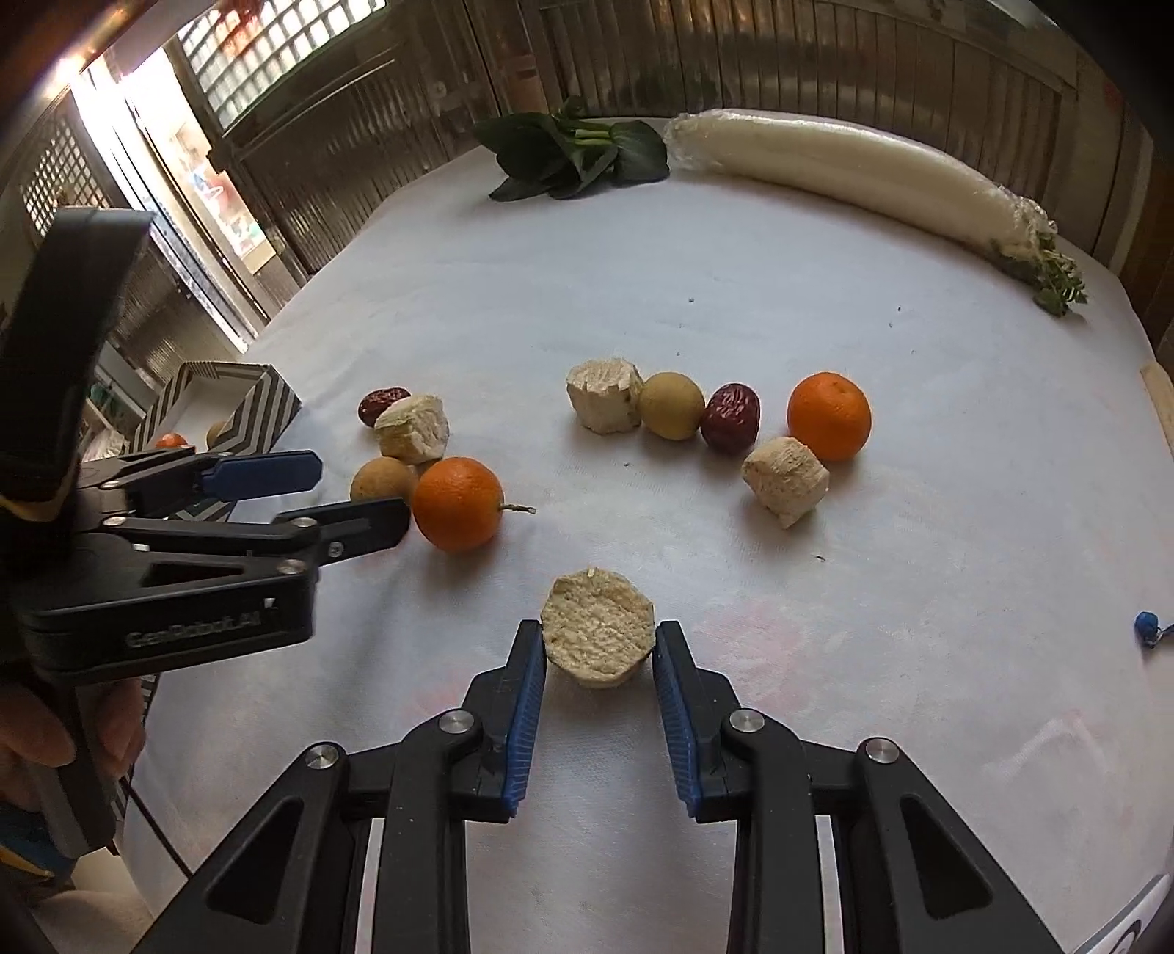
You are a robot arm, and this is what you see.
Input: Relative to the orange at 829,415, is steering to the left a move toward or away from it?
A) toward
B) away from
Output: B
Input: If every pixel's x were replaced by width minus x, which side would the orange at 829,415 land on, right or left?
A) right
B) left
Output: B
